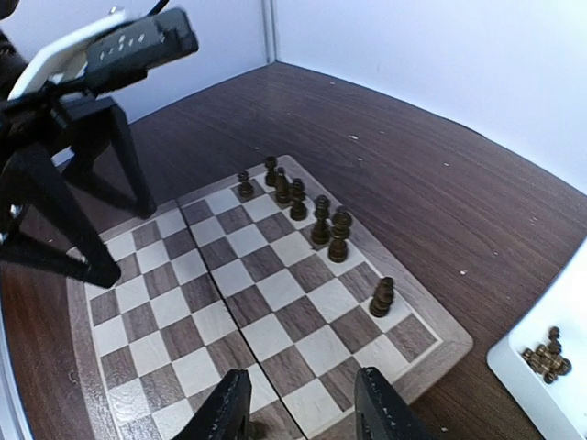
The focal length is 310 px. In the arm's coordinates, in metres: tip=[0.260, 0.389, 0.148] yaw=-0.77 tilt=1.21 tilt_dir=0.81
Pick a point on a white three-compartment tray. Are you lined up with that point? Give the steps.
White three-compartment tray: at (561, 307)
Where the gripper would land, going straight down: (312, 426)
Error right in the image ≈ 0.258 m
Error up in the image ≈ 0.070 m
Image right, in the arm's axes = (cos(yaw), sin(yaw)) = (cos(-0.77), sin(-0.77)) = (0.718, -0.696)
Image up, in the arm's axes = (-sin(yaw), cos(yaw)) = (0.696, 0.718)
Move = error right × image right + error up × image up = 0.258 × (0.718, -0.696) + 0.070 × (0.696, 0.718) = (0.234, -0.129) m
Goal = tip + move = (0.260, 0.389) + (0.234, -0.129) = (0.494, 0.260) m
Length of the move = √(0.234² + (-0.129)²) = 0.267 m
Lined up (within 0.02 m)? 0.267 ≥ 0.02, so no
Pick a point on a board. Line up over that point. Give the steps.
Board: at (227, 286)
Where the gripper would land, going straight down: (312, 426)
Error right in the image ≈ -0.066 m
Error up in the image ≈ 0.110 m
Image right, in the arm's axes = (cos(yaw), sin(yaw)) = (cos(-0.77), sin(-0.77)) = (0.718, -0.696)
Image up, in the arm's axes = (-sin(yaw), cos(yaw)) = (0.696, 0.718)
Move = error right × image right + error up × image up = -0.066 × (0.718, -0.696) + 0.110 × (0.696, 0.718) = (0.029, 0.125) m
Goal = tip + move = (0.260, 0.389) + (0.029, 0.125) = (0.289, 0.514) m
Length of the move = √(0.029² + 0.125²) = 0.128 m
Already lined up (within 0.02 m)? 0.128 ≥ 0.02, so no
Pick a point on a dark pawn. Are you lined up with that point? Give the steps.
Dark pawn: at (383, 295)
Where the gripper would land, going straight down: (312, 426)
Error right in the image ≈ 0.053 m
Error up in the image ≈ 0.079 m
Image right, in the arm's axes = (cos(yaw), sin(yaw)) = (cos(-0.77), sin(-0.77)) = (0.718, -0.696)
Image up, in the arm's axes = (-sin(yaw), cos(yaw)) = (0.696, 0.718)
Move = error right × image right + error up × image up = 0.053 × (0.718, -0.696) + 0.079 × (0.696, 0.718) = (0.093, 0.020) m
Goal = tip + move = (0.260, 0.389) + (0.093, 0.020) = (0.353, 0.409) m
Length of the move = √(0.093² + 0.020²) = 0.095 m
Lined up (within 0.02 m)? 0.095 ≥ 0.02, so no
